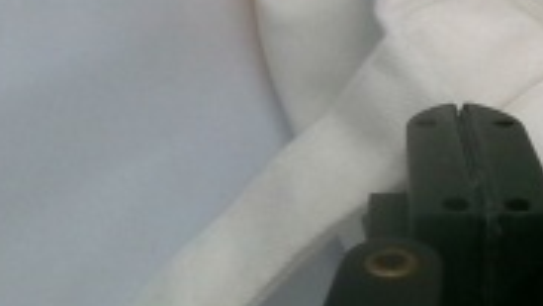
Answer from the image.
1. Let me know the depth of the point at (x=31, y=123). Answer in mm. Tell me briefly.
The distance between the lens and the point at (x=31, y=123) is 208 mm.
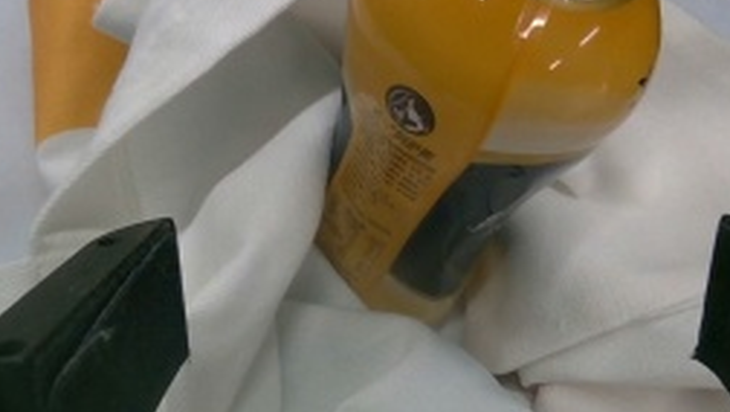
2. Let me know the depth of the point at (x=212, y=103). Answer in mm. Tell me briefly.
The distance between the lens and the point at (x=212, y=103) is 152 mm.
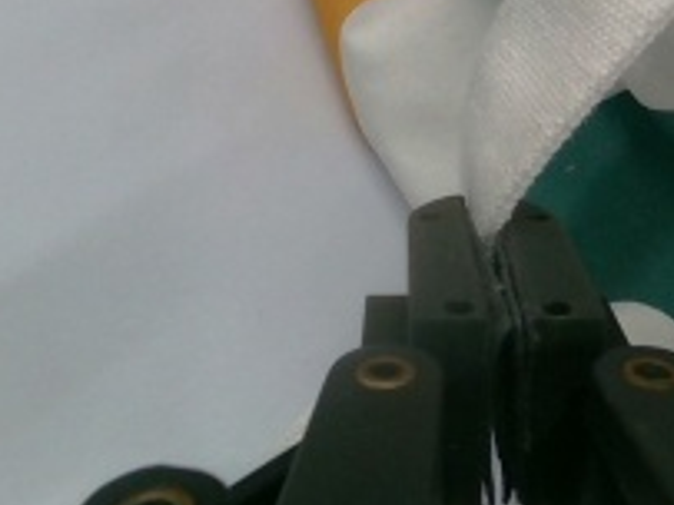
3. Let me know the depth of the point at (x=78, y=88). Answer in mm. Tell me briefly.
The distance between the lens and the point at (x=78, y=88) is 227 mm.
